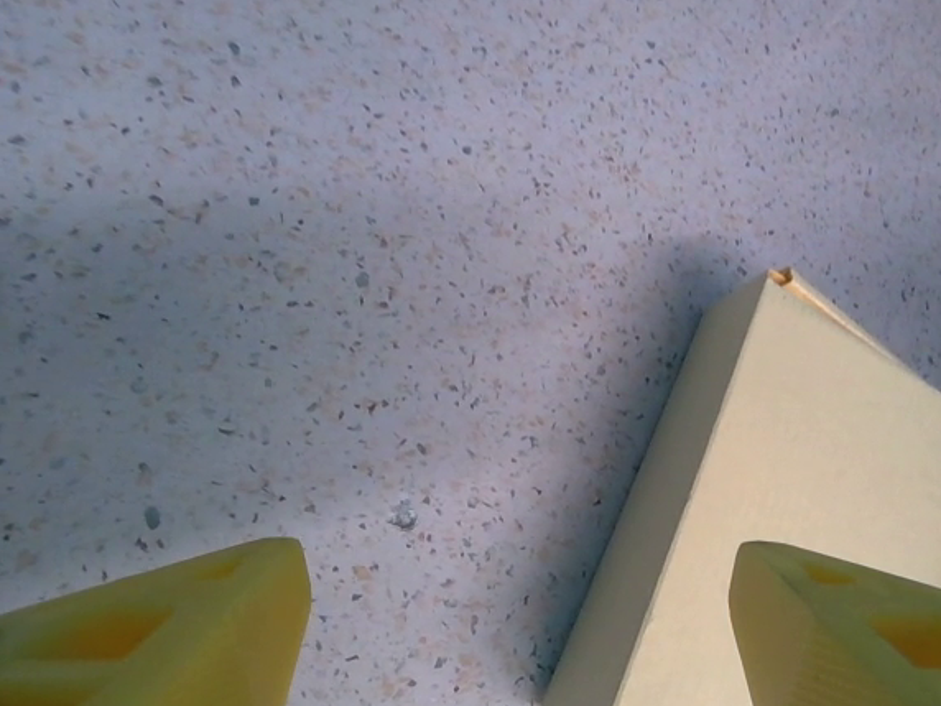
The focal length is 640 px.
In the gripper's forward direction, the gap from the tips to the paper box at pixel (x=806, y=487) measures 3 in.
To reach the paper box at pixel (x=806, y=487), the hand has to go right.
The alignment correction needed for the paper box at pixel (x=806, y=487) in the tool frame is 3 in right and 2 in down.
